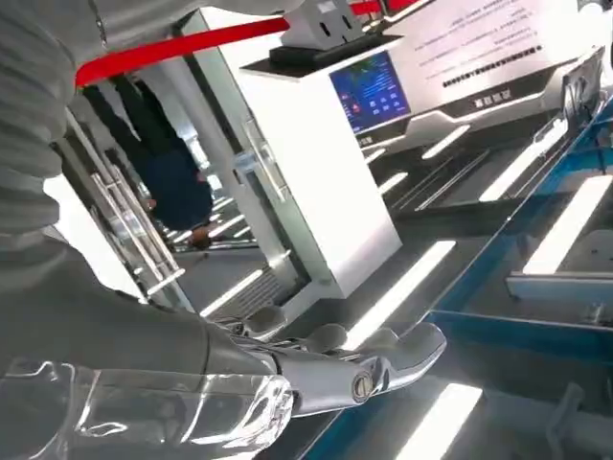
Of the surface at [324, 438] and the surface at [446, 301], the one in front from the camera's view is the surface at [324, 438].
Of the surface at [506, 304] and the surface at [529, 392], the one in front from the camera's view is the surface at [529, 392].
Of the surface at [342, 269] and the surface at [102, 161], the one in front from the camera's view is the surface at [102, 161].
